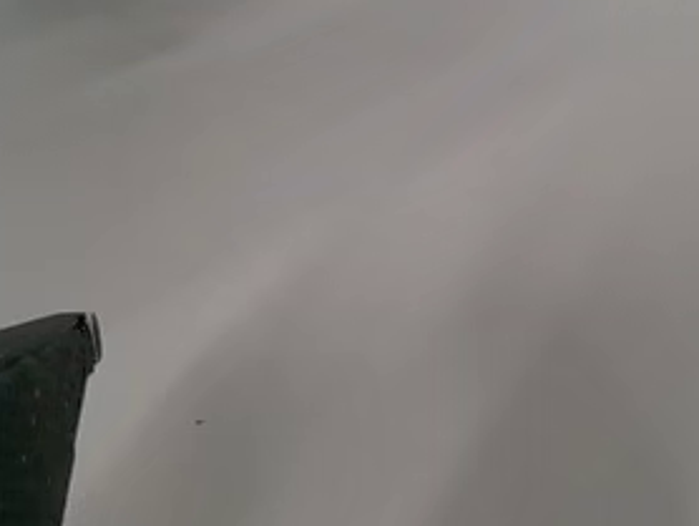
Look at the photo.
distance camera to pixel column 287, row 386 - 0.145 metres.
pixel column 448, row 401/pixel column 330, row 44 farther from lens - Pixel column 330, row 44.
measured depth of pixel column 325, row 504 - 0.129 metres.
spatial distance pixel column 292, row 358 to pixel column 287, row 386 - 0.005 metres.
